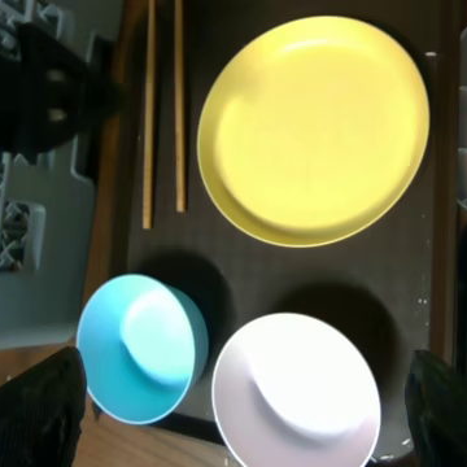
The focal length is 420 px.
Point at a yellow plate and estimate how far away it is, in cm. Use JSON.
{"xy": [314, 127], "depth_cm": 34.7}
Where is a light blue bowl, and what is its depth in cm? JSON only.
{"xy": [142, 335], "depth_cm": 39.5}
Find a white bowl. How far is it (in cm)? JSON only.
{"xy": [297, 407], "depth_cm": 32.2}
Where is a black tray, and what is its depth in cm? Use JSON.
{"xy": [354, 283], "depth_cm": 32.4}
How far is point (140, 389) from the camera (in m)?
0.38
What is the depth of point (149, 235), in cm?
40.5
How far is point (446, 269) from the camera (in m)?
0.30
